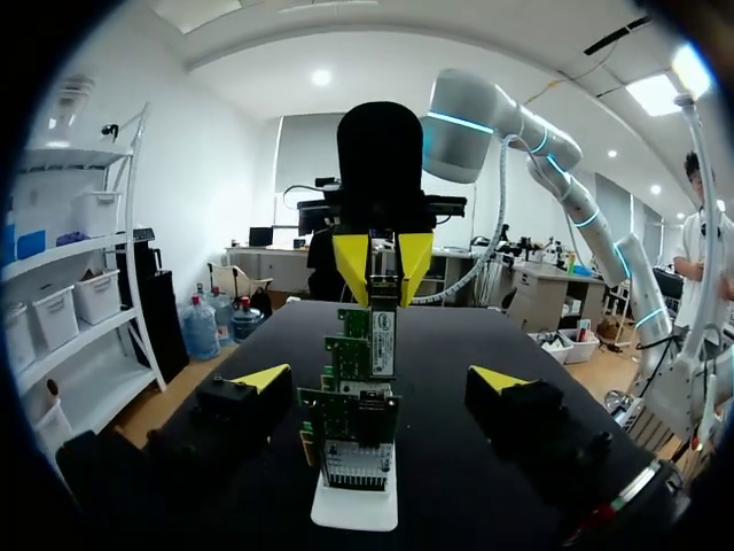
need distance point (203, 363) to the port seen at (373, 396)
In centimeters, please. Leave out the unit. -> 189.9
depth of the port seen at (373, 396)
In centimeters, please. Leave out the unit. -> 13.0
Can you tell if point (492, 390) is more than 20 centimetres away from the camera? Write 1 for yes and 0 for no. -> 0
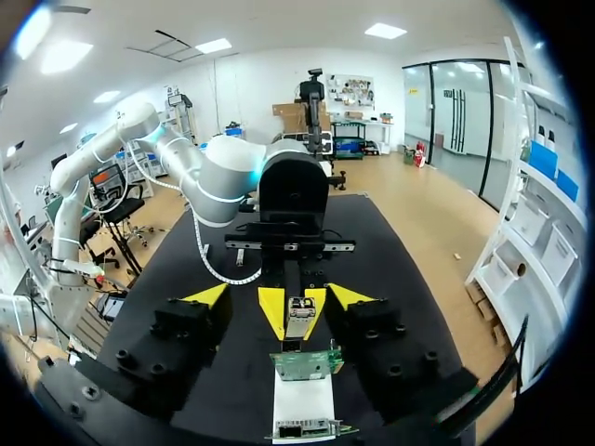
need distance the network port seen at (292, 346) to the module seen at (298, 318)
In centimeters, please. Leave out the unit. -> 5.6
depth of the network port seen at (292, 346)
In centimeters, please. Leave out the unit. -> 12.7
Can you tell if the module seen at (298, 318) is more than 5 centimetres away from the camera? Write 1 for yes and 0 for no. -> 1
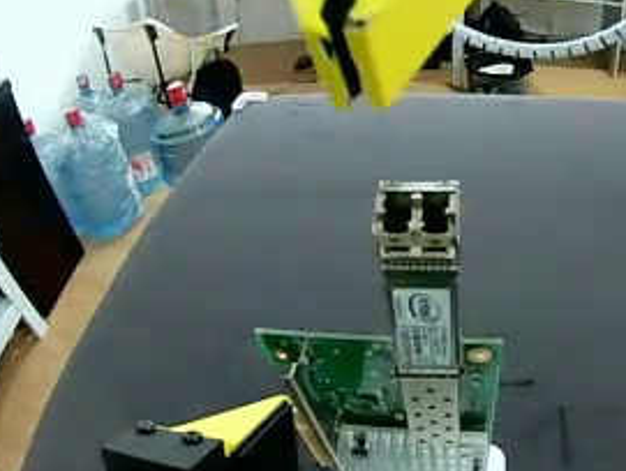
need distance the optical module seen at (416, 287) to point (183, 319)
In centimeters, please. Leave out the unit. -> 27.5
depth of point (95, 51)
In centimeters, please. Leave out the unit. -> 222.7
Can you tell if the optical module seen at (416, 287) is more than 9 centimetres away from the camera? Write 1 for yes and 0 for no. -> 1
